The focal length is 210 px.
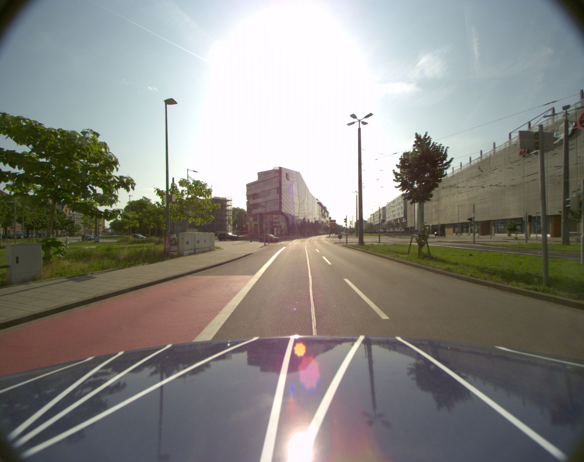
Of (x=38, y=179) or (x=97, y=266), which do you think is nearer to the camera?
(x=38, y=179)

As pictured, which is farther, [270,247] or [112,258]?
[270,247]

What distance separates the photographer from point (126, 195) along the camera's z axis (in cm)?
904

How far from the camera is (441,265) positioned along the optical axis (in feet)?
27.9

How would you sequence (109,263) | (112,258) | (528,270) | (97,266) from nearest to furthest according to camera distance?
(528,270)
(97,266)
(109,263)
(112,258)

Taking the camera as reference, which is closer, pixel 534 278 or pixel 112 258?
pixel 534 278

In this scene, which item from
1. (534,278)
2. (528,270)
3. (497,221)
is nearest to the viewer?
(534,278)

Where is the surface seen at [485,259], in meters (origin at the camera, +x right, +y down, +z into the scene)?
(9.50, 1.31, 10.13)

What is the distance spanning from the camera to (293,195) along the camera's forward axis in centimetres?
7731

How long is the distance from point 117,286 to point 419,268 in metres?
10.4

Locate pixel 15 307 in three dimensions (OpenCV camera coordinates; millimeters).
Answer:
(-6155, 1640, 4541)

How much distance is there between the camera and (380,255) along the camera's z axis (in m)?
11.8

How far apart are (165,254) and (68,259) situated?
12.8 ft

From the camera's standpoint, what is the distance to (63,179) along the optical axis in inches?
269

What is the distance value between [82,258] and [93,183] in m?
4.40

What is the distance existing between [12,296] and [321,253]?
45.0 ft

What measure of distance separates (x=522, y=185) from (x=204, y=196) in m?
66.9

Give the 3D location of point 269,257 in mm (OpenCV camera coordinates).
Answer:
(-1564, 1625, 13571)

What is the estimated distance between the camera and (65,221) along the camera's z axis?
76928 millimetres

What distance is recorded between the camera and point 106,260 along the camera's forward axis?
10.1m

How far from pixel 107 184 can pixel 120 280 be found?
167 inches

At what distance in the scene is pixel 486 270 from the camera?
7.04 meters

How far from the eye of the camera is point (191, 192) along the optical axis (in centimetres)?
1715
